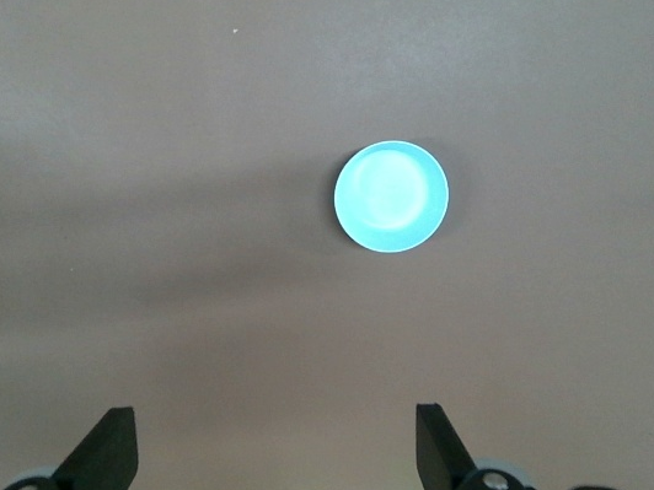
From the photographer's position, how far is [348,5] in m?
0.488

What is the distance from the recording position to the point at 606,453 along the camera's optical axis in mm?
628

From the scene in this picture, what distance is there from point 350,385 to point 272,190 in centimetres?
26.5

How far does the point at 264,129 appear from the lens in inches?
20.62

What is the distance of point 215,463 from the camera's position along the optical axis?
2.102ft

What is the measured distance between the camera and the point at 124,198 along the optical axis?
54.6 centimetres

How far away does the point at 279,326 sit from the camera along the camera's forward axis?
1.924 feet

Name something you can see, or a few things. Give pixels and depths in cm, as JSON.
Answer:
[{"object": "blue bowl", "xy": [391, 197], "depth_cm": 53.5}]

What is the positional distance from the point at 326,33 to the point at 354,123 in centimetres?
9.7

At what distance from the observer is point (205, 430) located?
0.627 meters

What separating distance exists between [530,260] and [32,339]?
0.626 meters

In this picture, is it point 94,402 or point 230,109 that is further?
point 94,402

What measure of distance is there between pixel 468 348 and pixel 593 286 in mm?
160

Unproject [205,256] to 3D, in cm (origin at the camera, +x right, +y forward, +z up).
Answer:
(-14.5, 56.4, -1.3)

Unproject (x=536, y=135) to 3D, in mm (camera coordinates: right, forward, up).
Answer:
(227, 522, 119)

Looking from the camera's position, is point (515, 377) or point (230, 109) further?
point (515, 377)

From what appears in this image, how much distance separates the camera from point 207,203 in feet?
1.794
